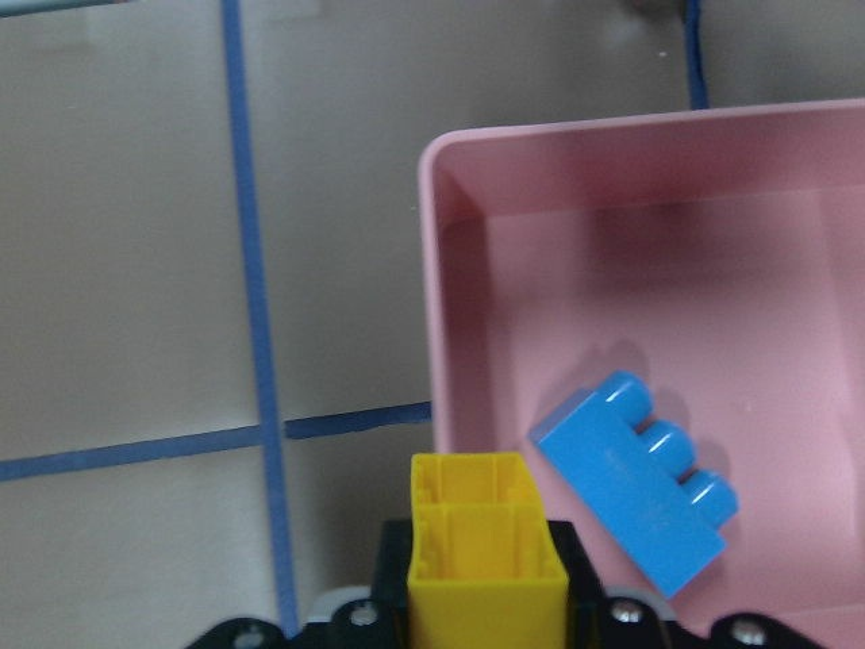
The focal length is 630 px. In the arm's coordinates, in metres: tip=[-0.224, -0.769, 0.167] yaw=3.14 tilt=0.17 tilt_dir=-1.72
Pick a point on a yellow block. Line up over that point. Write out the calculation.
Yellow block: pixel (488, 591)
Spot straight below the gripper: (484, 551)
Offset right in the image: about -0.003 m
Offset up in the image: about 0.005 m (as if seen from straight overhead; perspective puts the point's pixel below the landing spot)
Image right, in the arm's axes = (cos(yaw), sin(yaw)) = (cos(3.14), sin(3.14)) = (-1.000, 0.002)
Image up, in the arm's axes = (-sin(yaw), cos(yaw)) = (-0.002, -1.000)
Move = offset right * image right + offset up * image up = -0.003 * (-1.000, 0.002) + 0.005 * (-0.002, -1.000) = (0.003, -0.005) m
New position = tip + move = (-0.224, -0.769) + (0.003, -0.005) = (-0.221, -0.774) m
Distance to move = sqrt(0.003^2 + (-0.005)^2) = 0.006 m
Lined up already (within 0.02 m)? 0.006 < 0.02, so yes
